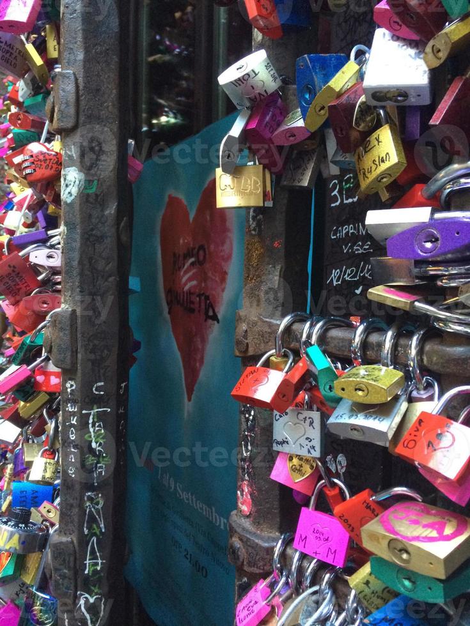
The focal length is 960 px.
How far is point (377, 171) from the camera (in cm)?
69.0
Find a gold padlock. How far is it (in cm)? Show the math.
Position in the image: (380, 157)
Endpoints: (369, 193), (384, 110)
Size in the image = √((384 − 369)² + (193 − 110)²) = 84 px
Real size ≈ 6.1 cm
Depth = focal length × real size ÷ size in the image = 960 × 6.1 ÷ 84 = 69.7 cm
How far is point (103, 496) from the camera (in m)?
1.100
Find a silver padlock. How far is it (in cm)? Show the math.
Position in the image: (396, 71)
Endpoints: (380, 28), (408, 104)
Size in the image = √((408 − 380)² + (104 − 28)²) = 81 px
Real size ≈ 5.6 cm
Depth = focal length × real size ÷ size in the image = 960 × 5.6 ÷ 81 = 66.4 cm
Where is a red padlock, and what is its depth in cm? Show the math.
Position in the image: (366, 509)
Endpoints: (340, 522), (410, 489)
Size in the image = √((410 − 340)² + (522 − 489)²) = 77 px
Real size ≈ 5.7 cm
Depth = focal length × real size ÷ size in the image = 960 × 5.7 ÷ 77 = 71.1 cm
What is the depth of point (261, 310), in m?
0.834
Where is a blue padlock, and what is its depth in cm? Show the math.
Position in the image: (315, 76)
Endpoints: (298, 105), (330, 54)
Size in the image = √((330 − 298)² + (105 − 54)²) = 60 px
Real size ≈ 4.7 cm
Depth = focal length × real size ÷ size in the image = 960 × 4.7 ÷ 60 = 75.2 cm
